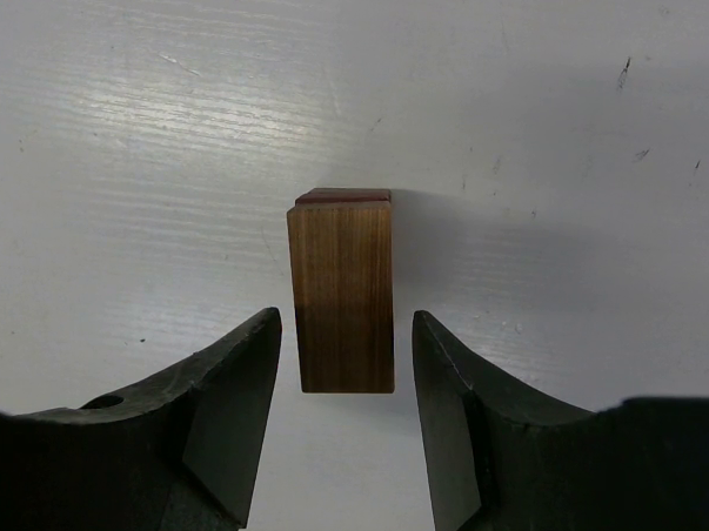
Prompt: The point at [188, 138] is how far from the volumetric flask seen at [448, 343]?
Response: I can't tell, because I don't see any volumetric flask.

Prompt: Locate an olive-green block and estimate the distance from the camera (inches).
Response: This photo doesn't show any olive-green block.

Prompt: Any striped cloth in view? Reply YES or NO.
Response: NO.

Prompt: Tell me if the dark brown wood block seen at [342, 294] is nearer to the camera than 10 inches. Reply YES or NO.
Response: YES.

Prompt: At what distance from the camera does the point at [221, 94] appear?
Response: Approximately 6.6 inches.

Prompt: does the point at [443, 233] sit further than 3 inches away from the lens
Reply YES or NO.
Response: YES.

